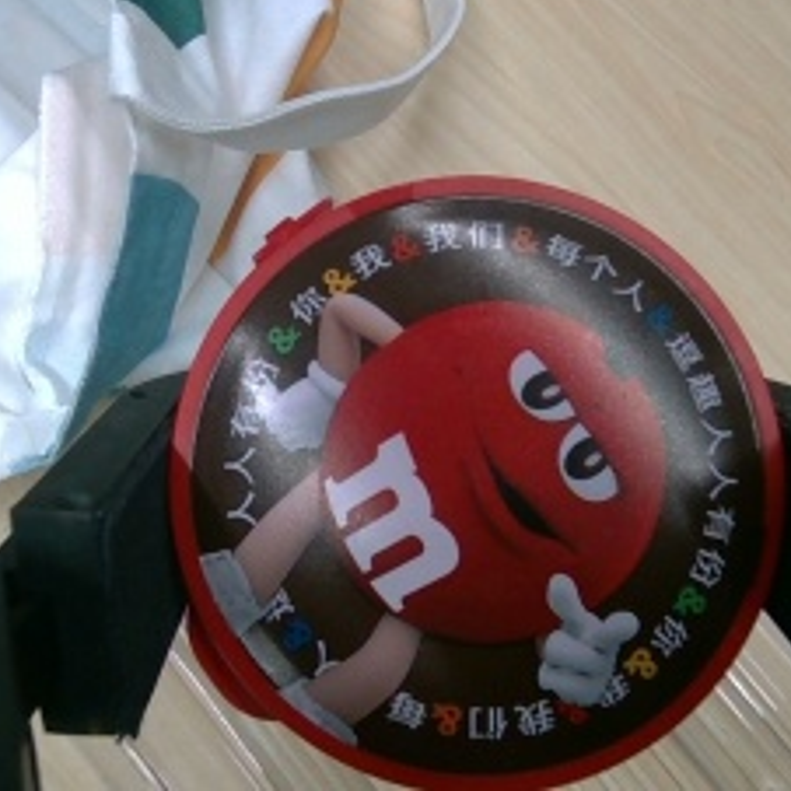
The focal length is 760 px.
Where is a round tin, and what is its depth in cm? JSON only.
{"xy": [477, 477], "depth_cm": 7.7}
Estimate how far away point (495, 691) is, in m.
0.077
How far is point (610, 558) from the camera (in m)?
0.077
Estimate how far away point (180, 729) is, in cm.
25.4
